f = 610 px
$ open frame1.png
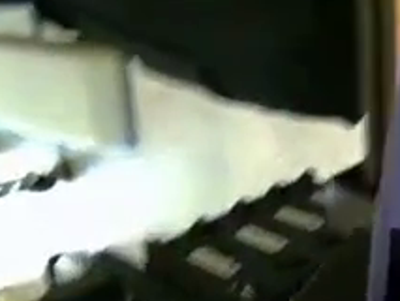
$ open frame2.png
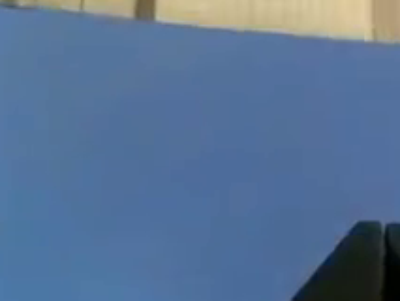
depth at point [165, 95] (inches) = 5.7
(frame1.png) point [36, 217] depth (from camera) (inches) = 77.5
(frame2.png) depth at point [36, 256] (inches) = 5.9
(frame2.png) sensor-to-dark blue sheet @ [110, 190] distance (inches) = 5.8
